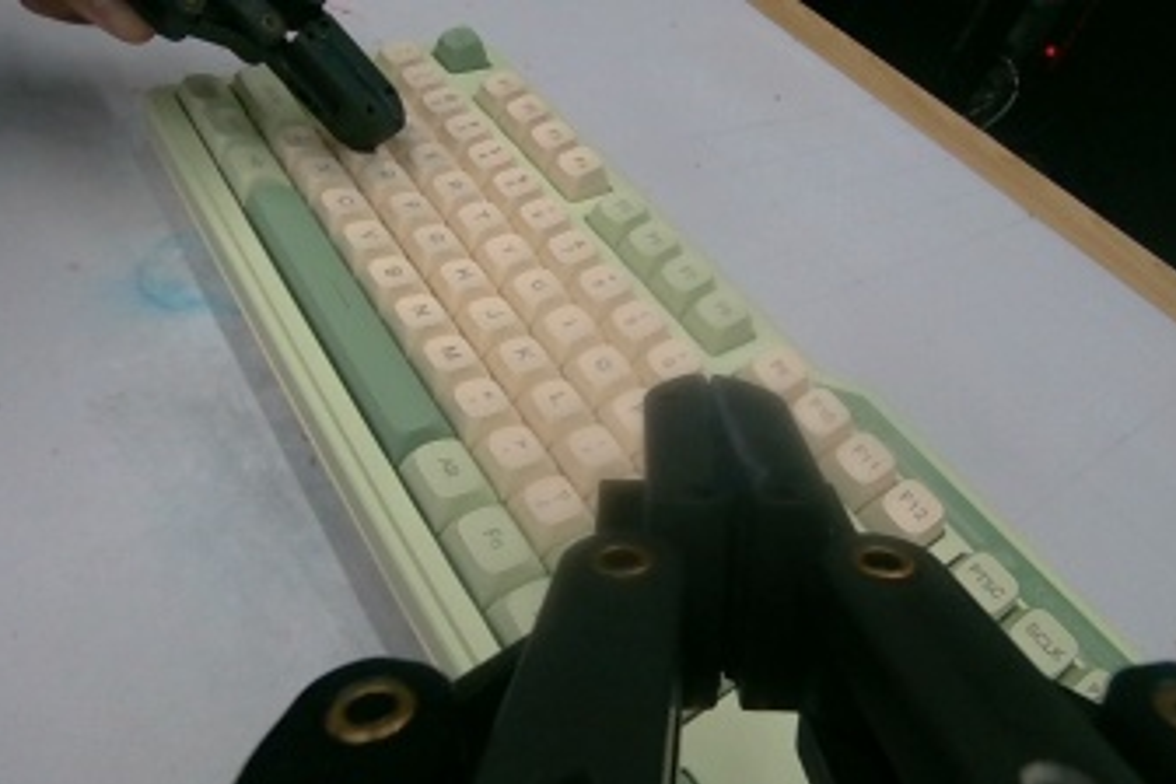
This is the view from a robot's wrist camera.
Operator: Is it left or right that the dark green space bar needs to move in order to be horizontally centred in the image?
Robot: right
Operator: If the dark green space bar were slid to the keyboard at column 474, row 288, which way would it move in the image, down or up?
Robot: up
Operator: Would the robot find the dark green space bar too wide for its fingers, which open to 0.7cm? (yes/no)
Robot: yes
